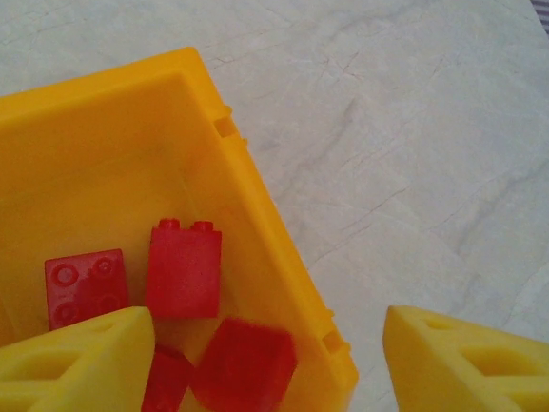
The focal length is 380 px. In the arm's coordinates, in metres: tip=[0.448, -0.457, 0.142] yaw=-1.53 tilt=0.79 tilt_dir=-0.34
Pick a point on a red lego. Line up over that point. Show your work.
Red lego: pixel (246, 365)
Where the gripper would land: (204, 310)
Gap right in the image ≈ 0.015 m
Gap up in the image ≈ -0.022 m
Image right, in the arm's axes = (cos(yaw), sin(yaw)) = (cos(-1.53), sin(-1.53)) = (0.041, -0.999)
Image up, in the arm's axes = (-sin(yaw), cos(yaw)) = (0.999, 0.041)
Move = gap right × image right + gap up × image up = 0.015 × (0.041, -0.999) + (-0.022) × (0.999, 0.041) = (-0.021, -0.016) m
New position = tip + move = (0.448, -0.457) + (-0.021, -0.016) = (0.427, -0.473) m
Length of the move = √((-0.021)² + (-0.016)²) = 0.026 m
Lined up to begin with (within 0.02 m)? 0.026 ≥ 0.02, so no
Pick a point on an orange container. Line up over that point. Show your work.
Orange container: pixel (243, 166)
Where the gripper would land: (204, 310)
Gap right in the image ≈ 0.004 m
Gap up in the image ≈ 0.053 m
Image right, in the arm's axes = (cos(yaw), sin(yaw)) = (cos(-1.53), sin(-1.53)) = (0.041, -0.999)
Image up, in the arm's axes = (-sin(yaw), cos(yaw)) = (0.999, 0.041)
Move = gap right × image right + gap up × image up = 0.004 × (0.041, -0.999) + 0.053 × (0.999, 0.041) = (0.053, -0.002) m
New position = tip + move = (0.448, -0.457) + (0.053, -0.002) = (0.501, -0.459) m
Length of the move = √(0.053² + (-0.002)²) = 0.053 m
Lined up to begin with (within 0.02 m)? 0.053 ≥ 0.02, so no
